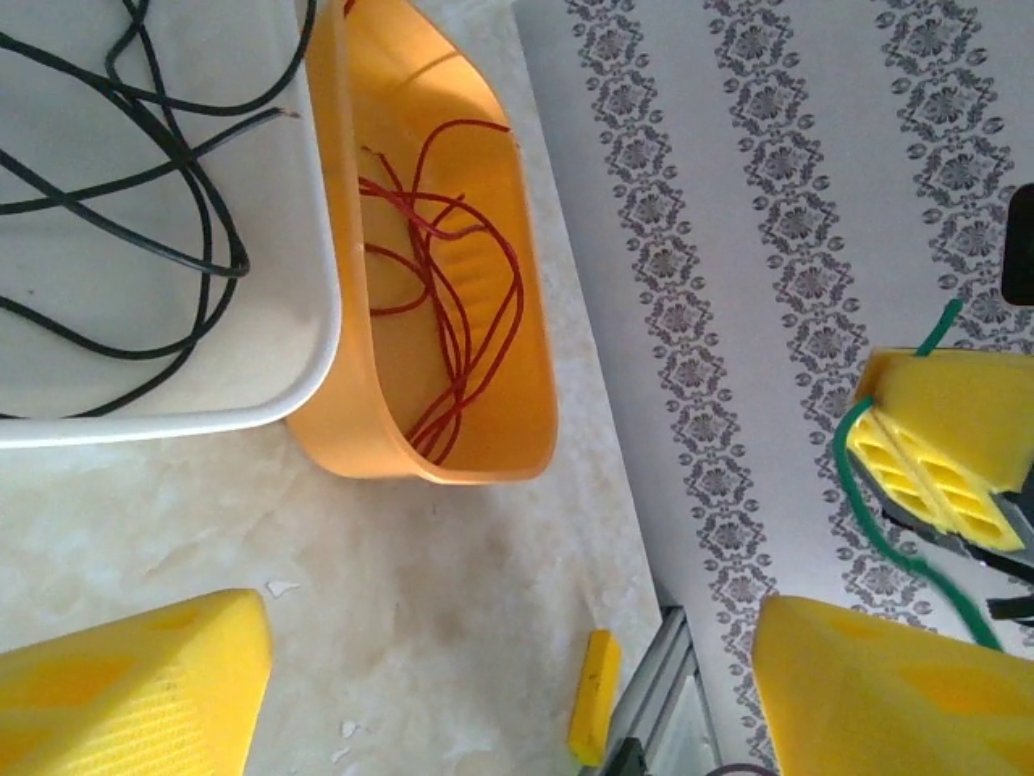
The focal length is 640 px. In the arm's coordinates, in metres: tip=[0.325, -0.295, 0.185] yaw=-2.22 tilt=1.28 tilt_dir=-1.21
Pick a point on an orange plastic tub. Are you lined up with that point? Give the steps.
Orange plastic tub: pixel (390, 451)
Going straight down, the gripper lands: left of the image
Gap right in the image ≈ 0.088 m
Gap up in the image ≈ 0.082 m
Image right, in the arm's axes = (cos(yaw), sin(yaw)) = (cos(-2.22), sin(-2.22)) = (-0.605, -0.797)
Image up, in the arm's axes = (-sin(yaw), cos(yaw)) = (0.797, -0.605)
Move = gap right × image right + gap up × image up = 0.088 × (-0.605, -0.797) + 0.082 × (0.797, -0.605) = (0.012, -0.120) m
Goal = tip + move = (0.325, -0.295) + (0.012, -0.120) = (0.337, -0.415) m
Distance to move = √(0.012² + (-0.120)²) = 0.121 m
Lined up (within 0.02 m)? 0.121 ≥ 0.02, so no
